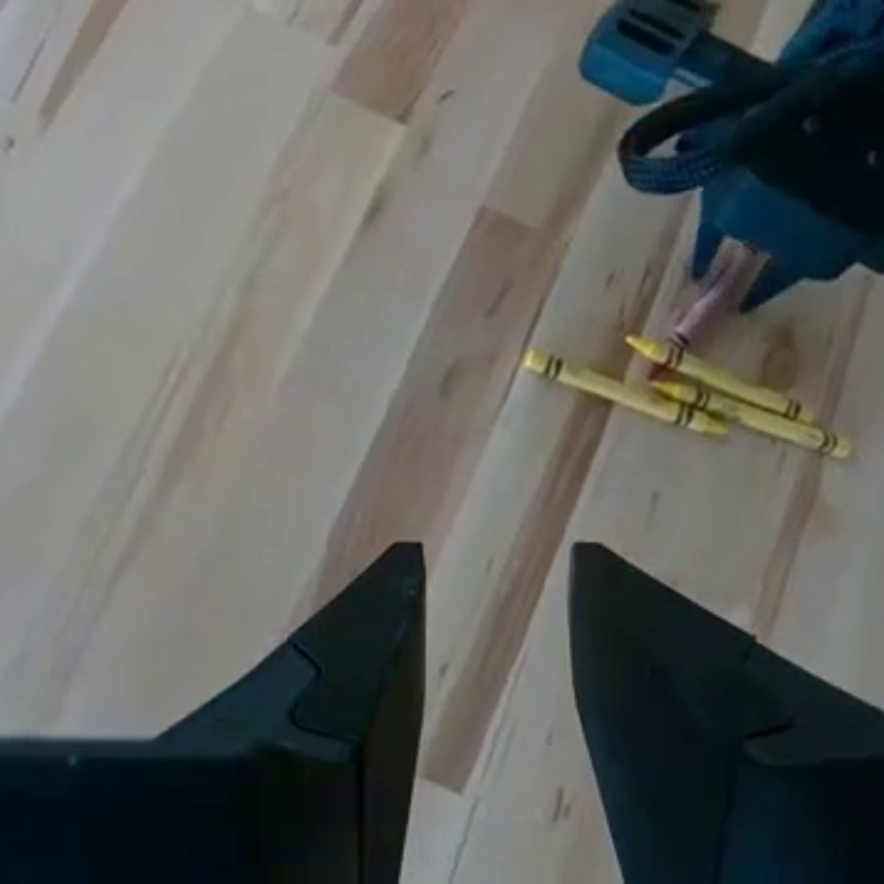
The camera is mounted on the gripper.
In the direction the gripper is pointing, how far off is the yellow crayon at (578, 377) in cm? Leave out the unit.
23.3

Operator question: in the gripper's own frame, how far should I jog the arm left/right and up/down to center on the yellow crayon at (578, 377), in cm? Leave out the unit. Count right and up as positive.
[5.1, -3.4]

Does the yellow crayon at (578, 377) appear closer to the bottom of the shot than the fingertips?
no

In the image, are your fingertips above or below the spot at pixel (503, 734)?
above

